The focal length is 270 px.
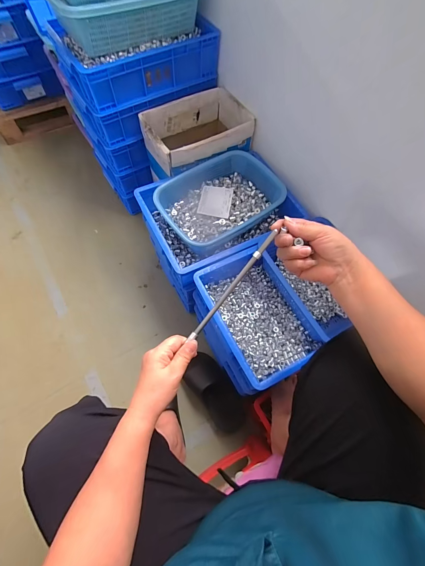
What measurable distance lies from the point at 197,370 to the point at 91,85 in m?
0.808

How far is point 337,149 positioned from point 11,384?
1.124m

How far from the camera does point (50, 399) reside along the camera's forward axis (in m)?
0.794

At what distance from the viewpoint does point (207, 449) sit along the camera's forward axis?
2.566 feet

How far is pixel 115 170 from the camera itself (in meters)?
0.926

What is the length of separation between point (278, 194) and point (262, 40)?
1.262 ft

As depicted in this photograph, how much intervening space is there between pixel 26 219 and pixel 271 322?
1.040 m

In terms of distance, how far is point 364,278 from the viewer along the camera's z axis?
35.4 cm

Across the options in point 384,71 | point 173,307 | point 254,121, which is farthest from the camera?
point 173,307

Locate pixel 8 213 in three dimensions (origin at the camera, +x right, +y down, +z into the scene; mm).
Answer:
(-829, -283, 1089)

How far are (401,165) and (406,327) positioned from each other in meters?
0.422

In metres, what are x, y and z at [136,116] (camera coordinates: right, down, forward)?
(-0.227, -0.503, 0.804)

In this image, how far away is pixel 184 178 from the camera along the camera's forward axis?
803 mm

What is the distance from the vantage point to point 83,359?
0.861 m

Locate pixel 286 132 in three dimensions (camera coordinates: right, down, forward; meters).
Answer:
(0.212, -0.429, 0.763)

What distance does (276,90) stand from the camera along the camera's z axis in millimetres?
726

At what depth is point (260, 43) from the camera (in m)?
0.696

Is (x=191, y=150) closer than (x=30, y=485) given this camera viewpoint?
No

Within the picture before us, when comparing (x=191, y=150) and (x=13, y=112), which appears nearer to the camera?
(x=191, y=150)

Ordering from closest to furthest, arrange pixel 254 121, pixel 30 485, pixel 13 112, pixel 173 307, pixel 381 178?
pixel 30 485 → pixel 381 178 → pixel 254 121 → pixel 173 307 → pixel 13 112

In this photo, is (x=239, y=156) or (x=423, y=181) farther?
(x=239, y=156)

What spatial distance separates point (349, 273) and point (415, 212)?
13.62 inches

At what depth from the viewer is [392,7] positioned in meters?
0.477
